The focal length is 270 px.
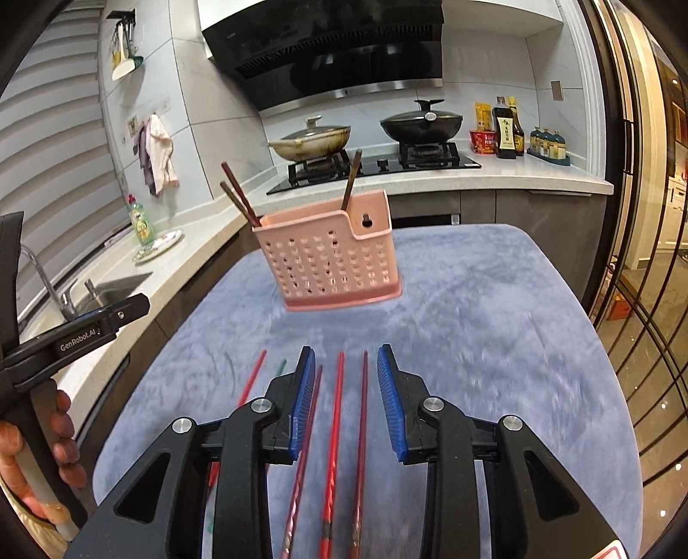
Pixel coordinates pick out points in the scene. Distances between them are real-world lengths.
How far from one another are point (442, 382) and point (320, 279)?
216 millimetres

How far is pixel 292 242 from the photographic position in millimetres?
352

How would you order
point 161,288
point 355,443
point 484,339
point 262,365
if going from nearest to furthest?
point 355,443, point 484,339, point 262,365, point 161,288

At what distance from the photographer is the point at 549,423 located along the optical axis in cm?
17.4

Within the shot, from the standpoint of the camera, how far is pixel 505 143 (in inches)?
31.87

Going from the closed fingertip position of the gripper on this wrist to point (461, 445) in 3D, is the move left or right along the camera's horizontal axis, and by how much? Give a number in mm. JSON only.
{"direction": "right", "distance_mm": 31}

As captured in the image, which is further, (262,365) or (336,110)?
(336,110)

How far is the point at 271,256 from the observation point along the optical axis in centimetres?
37.1

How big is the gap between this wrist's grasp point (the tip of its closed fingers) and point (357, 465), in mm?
144

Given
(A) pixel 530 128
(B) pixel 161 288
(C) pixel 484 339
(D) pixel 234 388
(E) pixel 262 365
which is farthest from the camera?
(A) pixel 530 128

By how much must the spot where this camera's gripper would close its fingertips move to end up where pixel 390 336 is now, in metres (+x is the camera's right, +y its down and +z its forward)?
(0.055, 0.023, 0.198)

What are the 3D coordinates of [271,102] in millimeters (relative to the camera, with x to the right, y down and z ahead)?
(-356, -898, 1023)

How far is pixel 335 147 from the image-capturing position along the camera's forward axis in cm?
90.0

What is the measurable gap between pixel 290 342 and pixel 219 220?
606 mm

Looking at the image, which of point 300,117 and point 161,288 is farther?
point 300,117

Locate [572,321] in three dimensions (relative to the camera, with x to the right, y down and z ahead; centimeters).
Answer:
(30.1, 4.4, 25.7)

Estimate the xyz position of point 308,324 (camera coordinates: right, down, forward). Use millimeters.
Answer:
(-54, 52, 383)

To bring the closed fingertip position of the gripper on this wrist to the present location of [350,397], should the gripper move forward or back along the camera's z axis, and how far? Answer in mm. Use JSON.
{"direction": "forward", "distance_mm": 139}

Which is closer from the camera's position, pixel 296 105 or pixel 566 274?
pixel 566 274

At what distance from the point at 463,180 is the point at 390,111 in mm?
669

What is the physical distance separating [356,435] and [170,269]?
0.557m

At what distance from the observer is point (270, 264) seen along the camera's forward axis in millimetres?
380

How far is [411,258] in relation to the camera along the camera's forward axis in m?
0.468

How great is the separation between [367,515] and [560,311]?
34.2 centimetres

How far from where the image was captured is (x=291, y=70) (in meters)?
0.860

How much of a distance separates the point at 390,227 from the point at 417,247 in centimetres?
17.6

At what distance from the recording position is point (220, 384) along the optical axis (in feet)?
1.041
